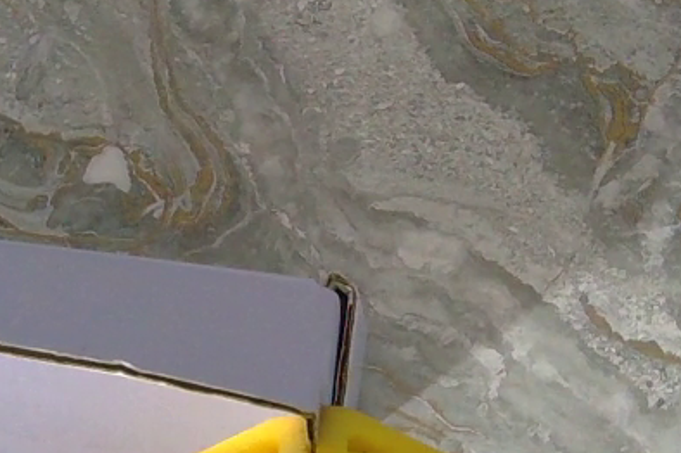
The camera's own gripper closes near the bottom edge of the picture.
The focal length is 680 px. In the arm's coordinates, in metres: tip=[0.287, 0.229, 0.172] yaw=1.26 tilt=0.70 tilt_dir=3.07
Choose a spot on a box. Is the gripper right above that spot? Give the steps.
Box: pixel (56, 334)
Where the gripper would land: (392, 394)
Gap right in the picture: about -0.032 m
Gap up in the picture: about 0.016 m
Picture right, in the arm's axes = (cos(yaw), sin(yaw)) = (cos(1.26), sin(1.26)) = (0.306, 0.952)
Picture up, in the arm's axes = (-sin(yaw), cos(yaw)) = (-0.952, 0.306)
Move = gap right * picture right + gap up * picture up = -0.032 * (0.306, 0.952) + 0.016 * (-0.952, 0.306) = (-0.025, -0.026) m
Goal = tip + move = (0.287, 0.229) + (-0.025, -0.026) = (0.262, 0.203) m
Distance to move = sqrt((-0.025)^2 + (-0.026)^2) = 0.036 m
Lined up (within 0.02 m)? 0.036 >= 0.02, so no
